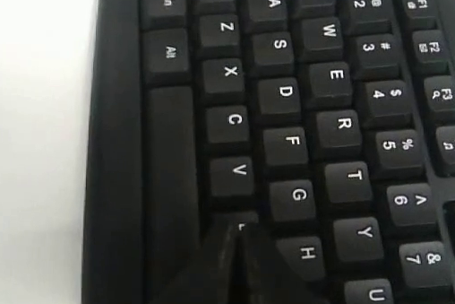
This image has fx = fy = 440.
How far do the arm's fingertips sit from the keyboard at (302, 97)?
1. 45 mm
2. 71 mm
2.
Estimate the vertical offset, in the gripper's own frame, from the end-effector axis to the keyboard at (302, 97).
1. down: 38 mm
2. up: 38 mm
2.
